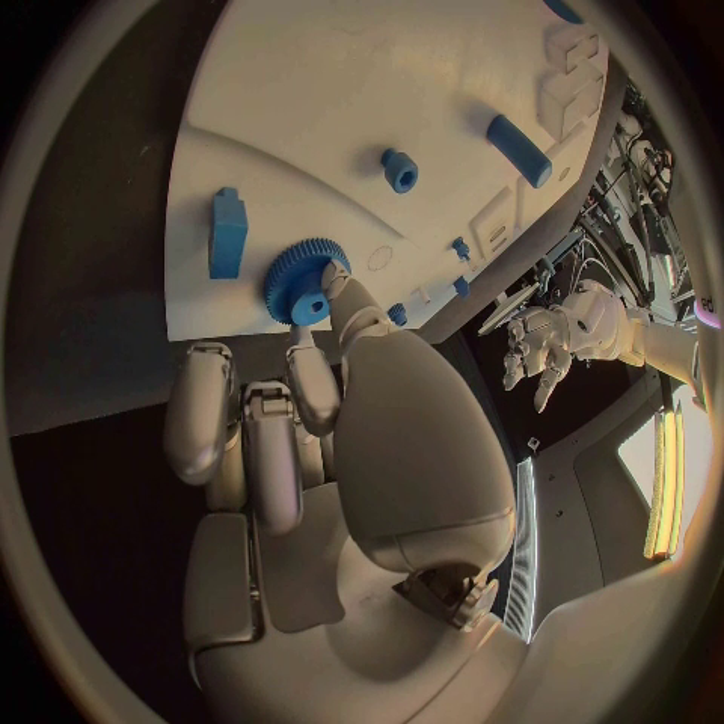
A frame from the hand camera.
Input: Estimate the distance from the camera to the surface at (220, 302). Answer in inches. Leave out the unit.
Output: 4.5
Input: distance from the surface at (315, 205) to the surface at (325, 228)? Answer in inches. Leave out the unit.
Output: 0.6
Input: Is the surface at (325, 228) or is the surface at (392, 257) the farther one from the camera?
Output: surface at (392, 257)
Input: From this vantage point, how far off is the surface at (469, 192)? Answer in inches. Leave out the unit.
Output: 5.1
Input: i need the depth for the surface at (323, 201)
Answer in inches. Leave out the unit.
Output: 3.7
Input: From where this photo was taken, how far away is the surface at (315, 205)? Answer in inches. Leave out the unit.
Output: 3.7
